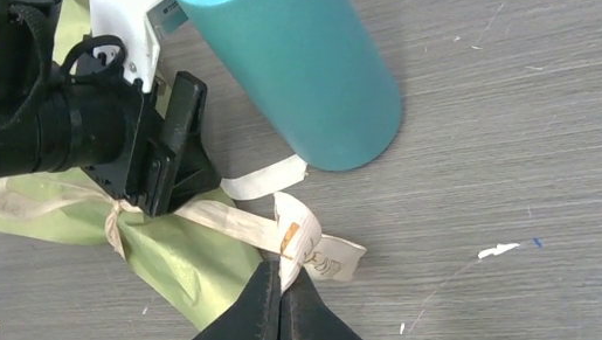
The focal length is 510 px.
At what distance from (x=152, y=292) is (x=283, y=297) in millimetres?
377

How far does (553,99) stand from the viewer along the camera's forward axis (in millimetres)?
388

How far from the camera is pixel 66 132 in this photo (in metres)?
0.291

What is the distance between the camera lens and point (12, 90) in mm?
249

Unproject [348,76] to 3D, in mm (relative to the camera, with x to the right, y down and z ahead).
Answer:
(29, -57, 320)

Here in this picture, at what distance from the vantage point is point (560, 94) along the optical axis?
0.388 meters

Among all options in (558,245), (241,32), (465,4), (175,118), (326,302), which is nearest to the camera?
(241,32)

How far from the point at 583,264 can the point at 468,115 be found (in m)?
0.139

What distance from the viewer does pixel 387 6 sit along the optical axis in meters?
0.463

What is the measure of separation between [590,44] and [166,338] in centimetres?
41.9

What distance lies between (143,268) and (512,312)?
0.293 metres

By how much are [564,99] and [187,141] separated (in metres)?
0.279

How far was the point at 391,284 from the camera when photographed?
385 millimetres

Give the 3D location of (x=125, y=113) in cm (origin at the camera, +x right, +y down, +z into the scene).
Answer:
(-11.0, -3.5, 31.7)

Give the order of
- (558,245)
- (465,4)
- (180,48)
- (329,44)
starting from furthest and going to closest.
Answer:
(180,48), (465,4), (558,245), (329,44)

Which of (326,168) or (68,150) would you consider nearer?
(68,150)

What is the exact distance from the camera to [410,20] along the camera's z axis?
1.479ft

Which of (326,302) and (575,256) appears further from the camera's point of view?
(326,302)

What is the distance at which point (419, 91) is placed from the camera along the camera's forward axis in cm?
42.8

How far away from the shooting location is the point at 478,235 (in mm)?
375

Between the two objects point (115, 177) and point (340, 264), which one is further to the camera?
point (340, 264)

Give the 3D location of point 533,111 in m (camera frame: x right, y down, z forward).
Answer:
(0.176, -0.044, 0.391)

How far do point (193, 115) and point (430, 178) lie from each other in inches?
7.51
